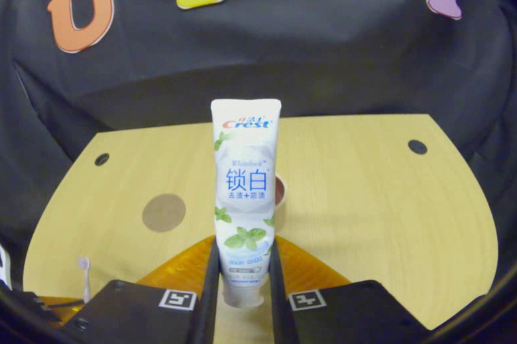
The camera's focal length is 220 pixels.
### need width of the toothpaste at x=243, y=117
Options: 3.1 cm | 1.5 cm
3.1 cm

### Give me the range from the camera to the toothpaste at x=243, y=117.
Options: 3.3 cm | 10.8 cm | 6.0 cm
10.8 cm

